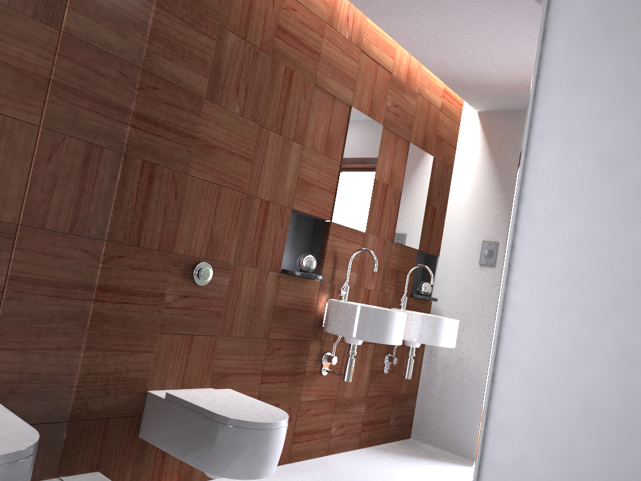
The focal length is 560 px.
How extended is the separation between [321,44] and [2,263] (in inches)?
46.3

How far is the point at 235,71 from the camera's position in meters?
1.67

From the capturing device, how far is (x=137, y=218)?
1864mm

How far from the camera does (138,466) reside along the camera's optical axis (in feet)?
5.37

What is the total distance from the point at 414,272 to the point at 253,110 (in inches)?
28.4

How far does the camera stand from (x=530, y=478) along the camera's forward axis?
98cm

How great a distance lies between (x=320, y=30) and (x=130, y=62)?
0.85m

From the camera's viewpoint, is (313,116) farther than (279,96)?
No

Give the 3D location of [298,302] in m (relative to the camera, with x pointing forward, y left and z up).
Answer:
(1.36, 0.05, -0.15)

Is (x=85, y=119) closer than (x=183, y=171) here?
No

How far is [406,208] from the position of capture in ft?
3.98

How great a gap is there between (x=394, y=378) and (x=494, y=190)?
44 centimetres

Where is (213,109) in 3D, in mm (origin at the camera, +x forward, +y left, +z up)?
(1705, 328, 403)

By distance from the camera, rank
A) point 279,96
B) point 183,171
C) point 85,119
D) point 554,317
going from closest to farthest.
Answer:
point 554,317 < point 279,96 < point 183,171 < point 85,119

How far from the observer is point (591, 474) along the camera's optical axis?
0.93m

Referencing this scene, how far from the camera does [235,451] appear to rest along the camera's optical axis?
1407 millimetres

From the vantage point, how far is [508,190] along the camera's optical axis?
1.08 metres

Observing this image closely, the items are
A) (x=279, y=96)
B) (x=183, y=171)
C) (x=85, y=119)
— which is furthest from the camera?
(x=85, y=119)

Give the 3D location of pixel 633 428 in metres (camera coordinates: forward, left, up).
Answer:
(0.90, -0.51, -0.30)

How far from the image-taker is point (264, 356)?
4.60 feet

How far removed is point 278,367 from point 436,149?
64 centimetres

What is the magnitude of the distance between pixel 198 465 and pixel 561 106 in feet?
4.06

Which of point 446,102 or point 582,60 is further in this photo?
point 446,102
